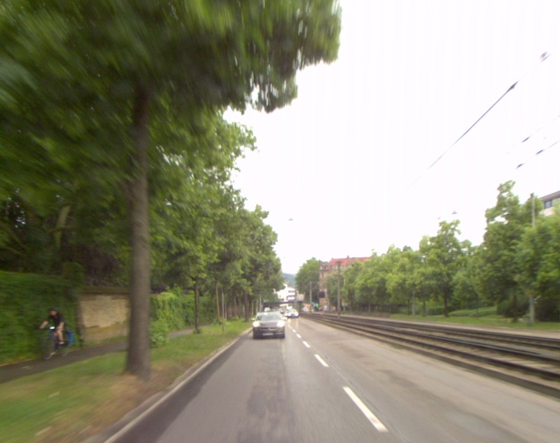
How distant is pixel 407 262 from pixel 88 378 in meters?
59.8

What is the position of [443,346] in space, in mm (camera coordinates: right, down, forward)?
(6354, 4873, 16619)

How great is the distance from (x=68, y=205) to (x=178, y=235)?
586cm

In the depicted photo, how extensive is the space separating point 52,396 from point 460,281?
44646mm

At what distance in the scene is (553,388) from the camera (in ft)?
26.5

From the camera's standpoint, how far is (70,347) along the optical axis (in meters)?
13.6

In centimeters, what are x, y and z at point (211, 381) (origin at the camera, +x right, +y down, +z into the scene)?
(-160, 370, 968)

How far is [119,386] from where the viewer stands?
24.6 feet

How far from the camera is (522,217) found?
36991mm

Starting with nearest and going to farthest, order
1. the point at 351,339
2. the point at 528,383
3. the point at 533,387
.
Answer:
the point at 533,387 < the point at 528,383 < the point at 351,339

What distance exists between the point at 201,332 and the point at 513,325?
24608mm

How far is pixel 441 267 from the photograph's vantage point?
51.5 metres

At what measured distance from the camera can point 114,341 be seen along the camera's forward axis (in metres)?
19.5

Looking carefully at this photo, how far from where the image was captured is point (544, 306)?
38.8 metres

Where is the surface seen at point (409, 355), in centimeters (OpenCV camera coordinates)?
(411, 427, 1351)

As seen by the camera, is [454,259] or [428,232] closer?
[454,259]

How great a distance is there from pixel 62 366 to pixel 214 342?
22.3 ft

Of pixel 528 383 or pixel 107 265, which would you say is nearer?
pixel 528 383

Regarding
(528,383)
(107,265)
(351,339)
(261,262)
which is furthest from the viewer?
(261,262)

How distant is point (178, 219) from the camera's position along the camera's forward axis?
554 inches

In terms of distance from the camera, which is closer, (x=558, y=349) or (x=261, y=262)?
(x=558, y=349)

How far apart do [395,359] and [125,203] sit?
8.82m

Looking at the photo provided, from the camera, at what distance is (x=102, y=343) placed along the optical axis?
60.8 feet
